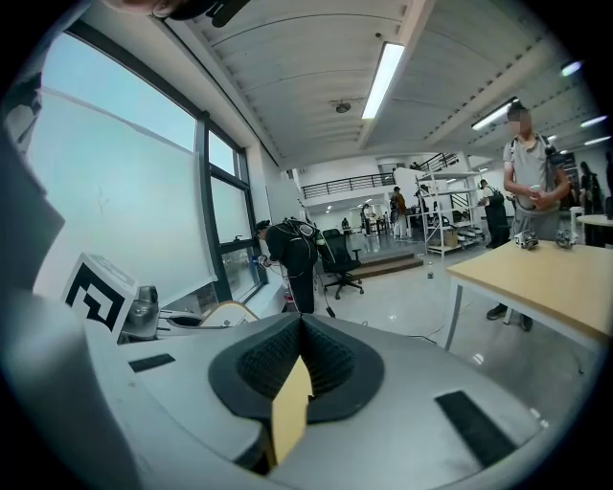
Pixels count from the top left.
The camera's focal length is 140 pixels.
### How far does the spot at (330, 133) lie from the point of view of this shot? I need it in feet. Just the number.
7.7

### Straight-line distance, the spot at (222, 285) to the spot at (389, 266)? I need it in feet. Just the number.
8.9

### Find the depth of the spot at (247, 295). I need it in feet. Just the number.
5.2

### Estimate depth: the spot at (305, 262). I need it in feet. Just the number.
4.7

